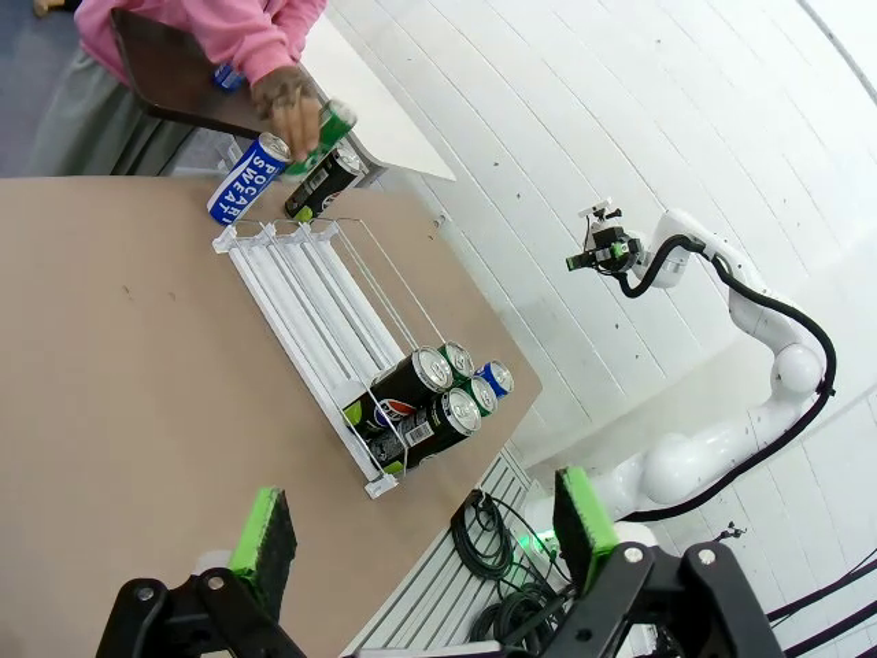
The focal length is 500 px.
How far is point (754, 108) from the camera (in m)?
1.604
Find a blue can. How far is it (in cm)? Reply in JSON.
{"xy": [498, 376], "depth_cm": 67.0}
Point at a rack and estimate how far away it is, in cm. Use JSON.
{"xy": [333, 335], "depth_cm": 66.8}
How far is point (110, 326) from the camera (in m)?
0.411
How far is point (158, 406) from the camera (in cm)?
41.4
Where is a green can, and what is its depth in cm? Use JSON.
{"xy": [336, 115], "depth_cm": 65.5}
